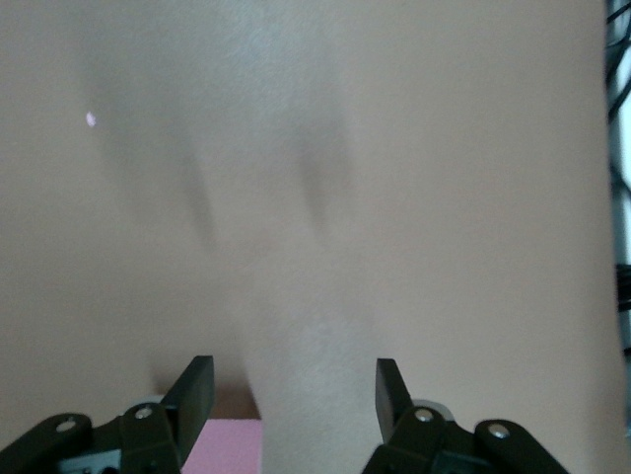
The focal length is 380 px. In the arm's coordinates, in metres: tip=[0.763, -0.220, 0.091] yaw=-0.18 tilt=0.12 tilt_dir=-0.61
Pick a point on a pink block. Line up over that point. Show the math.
Pink block: at (229, 446)
Where the gripper would land: (288, 314)
Offset right in the picture ~ -0.040 m
Offset up in the picture ~ -0.075 m
Picture right, in the arm's axes = (cos(yaw), sin(yaw)) = (cos(-0.18), sin(-0.18)) = (0.984, -0.179)
Picture up, in the arm's axes = (-sin(yaw), cos(yaw)) = (0.179, 0.984)
Move = offset right * picture right + offset up * picture up = -0.040 * (0.984, -0.179) + (-0.075) * (0.179, 0.984) = (-0.053, -0.067) m
Target = tip + move = (0.763, -0.220) + (-0.053, -0.067) = (0.710, -0.287) m
Length of the move = sqrt((-0.053)**2 + (-0.067)**2) = 0.085 m
Lined up before moving (within 0.02 m)? 0.085 >= 0.02, so no
